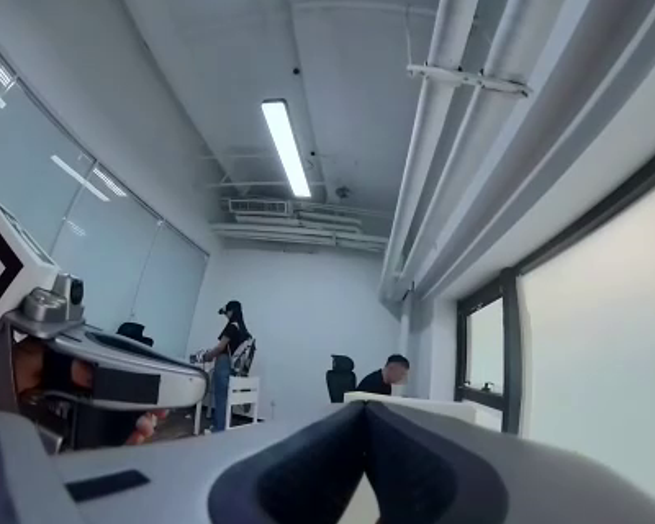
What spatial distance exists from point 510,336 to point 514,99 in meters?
1.308

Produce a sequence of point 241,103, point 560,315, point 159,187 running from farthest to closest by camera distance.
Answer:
point 159,187
point 241,103
point 560,315

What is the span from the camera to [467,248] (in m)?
1.598

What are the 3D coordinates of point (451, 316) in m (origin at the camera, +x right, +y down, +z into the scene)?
(1.222, 0.545, 2.225)

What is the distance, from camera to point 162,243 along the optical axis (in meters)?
2.897

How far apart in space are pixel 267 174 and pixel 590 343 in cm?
373.3

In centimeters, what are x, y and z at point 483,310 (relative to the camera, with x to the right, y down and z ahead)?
(132.5, 40.8, 182.4)

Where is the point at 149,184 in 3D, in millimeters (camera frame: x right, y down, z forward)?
(-2072, -904, 2591)

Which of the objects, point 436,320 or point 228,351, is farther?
point 228,351

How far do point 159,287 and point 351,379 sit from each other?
8.306ft

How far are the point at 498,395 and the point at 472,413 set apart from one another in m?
1.516

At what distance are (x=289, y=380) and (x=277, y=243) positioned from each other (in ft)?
6.840

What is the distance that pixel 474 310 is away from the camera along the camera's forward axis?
1924 mm

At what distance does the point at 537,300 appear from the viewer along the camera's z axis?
3.719 feet

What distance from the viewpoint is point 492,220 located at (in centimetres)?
124.5

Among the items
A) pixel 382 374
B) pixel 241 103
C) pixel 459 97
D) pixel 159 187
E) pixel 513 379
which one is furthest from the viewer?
pixel 159 187

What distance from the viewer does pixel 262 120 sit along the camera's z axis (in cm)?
263.4

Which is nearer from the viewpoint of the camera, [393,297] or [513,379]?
[513,379]

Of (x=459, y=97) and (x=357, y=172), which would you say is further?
(x=357, y=172)

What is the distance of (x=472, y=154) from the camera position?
0.918 metres

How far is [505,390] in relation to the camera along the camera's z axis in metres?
1.159

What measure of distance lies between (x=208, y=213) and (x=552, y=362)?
14.060ft

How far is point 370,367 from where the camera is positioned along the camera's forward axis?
3.105 m
